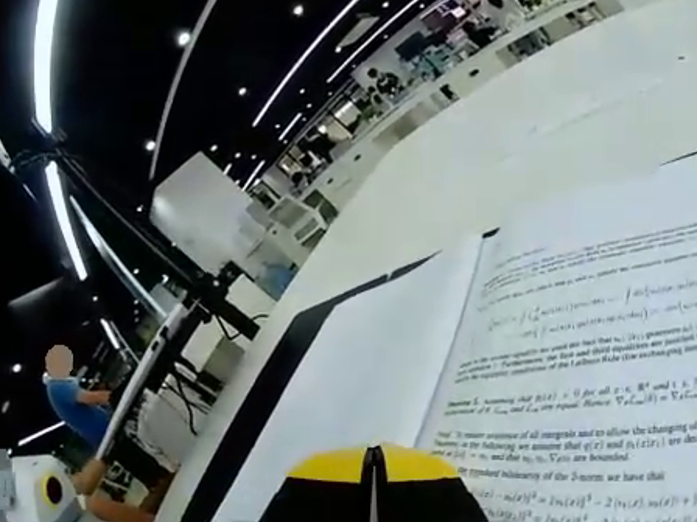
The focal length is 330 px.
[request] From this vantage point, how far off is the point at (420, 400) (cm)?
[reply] Roughly 14 centimetres
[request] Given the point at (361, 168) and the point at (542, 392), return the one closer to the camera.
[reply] The point at (542, 392)
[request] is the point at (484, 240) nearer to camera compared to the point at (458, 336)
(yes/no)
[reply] No
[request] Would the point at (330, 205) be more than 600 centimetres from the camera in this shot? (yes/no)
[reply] No
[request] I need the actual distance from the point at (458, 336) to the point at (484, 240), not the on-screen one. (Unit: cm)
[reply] Roughly 7 centimetres
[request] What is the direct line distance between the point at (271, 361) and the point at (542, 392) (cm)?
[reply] Roughly 34 centimetres
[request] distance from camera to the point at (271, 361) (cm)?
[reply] Roughly 38 centimetres
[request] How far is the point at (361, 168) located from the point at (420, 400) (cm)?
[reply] Roughly 252 centimetres
